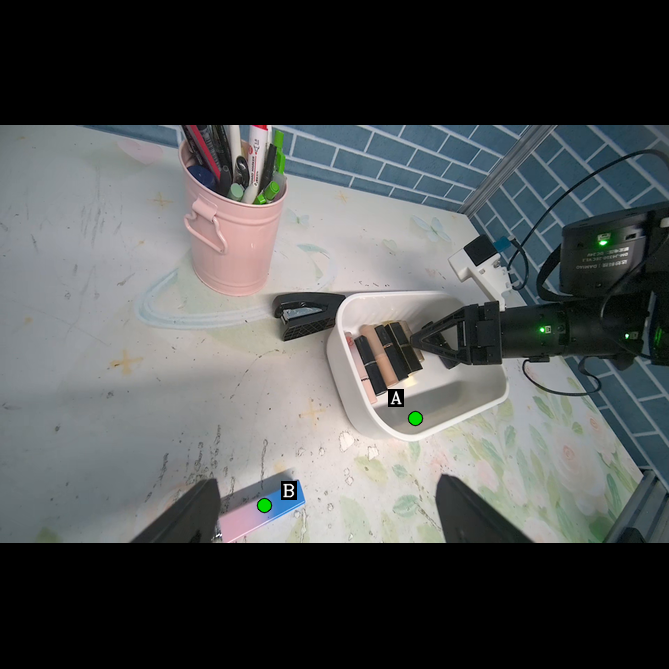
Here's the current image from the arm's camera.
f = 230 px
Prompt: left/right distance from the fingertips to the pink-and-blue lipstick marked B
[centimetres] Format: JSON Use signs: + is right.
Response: {"right_cm": -5.3}

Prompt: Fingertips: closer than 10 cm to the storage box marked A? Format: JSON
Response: {"answer": false}

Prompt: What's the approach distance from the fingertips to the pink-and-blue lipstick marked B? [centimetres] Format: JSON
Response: {"answer_cm": 5.9}

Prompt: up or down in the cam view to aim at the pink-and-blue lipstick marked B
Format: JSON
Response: {"answer": "down"}

